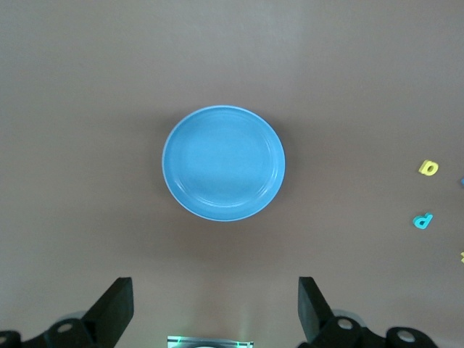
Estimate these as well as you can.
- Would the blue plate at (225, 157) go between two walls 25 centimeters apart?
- yes
